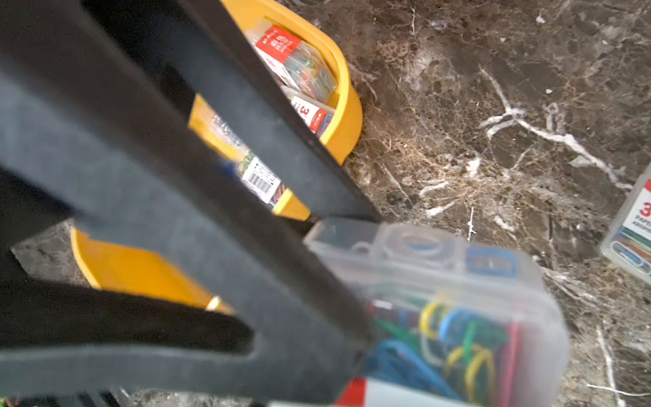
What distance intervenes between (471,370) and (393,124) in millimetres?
251

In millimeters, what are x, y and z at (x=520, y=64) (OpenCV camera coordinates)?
(153, -102, 246)

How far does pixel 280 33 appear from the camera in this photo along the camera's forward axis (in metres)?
0.281

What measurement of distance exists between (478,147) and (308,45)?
0.494 ft

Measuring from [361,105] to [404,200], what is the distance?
0.089 m

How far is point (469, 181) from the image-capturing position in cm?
25.3

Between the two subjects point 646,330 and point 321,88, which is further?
point 321,88

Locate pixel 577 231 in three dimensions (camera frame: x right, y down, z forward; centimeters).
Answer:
(17.6, 1.9, 21.6)

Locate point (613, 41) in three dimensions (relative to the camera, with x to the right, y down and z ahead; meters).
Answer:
(0.212, -0.111, 0.218)

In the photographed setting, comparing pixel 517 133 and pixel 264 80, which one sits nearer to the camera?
pixel 264 80

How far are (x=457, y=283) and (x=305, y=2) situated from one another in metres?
0.348

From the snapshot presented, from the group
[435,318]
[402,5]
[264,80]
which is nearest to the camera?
[435,318]

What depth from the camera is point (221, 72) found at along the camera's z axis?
0.078 metres

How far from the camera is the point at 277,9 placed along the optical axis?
270 millimetres

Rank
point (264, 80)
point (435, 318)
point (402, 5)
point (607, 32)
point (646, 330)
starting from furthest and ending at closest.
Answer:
point (402, 5), point (607, 32), point (646, 330), point (264, 80), point (435, 318)

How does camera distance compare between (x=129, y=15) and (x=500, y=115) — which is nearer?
(x=129, y=15)

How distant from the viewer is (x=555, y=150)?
22.7cm

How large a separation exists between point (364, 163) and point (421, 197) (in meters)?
0.056

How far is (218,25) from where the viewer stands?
0.263ft

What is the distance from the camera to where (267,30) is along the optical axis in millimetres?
286

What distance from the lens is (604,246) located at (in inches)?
7.63

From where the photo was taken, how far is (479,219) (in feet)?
0.808

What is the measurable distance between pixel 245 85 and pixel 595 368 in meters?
0.261
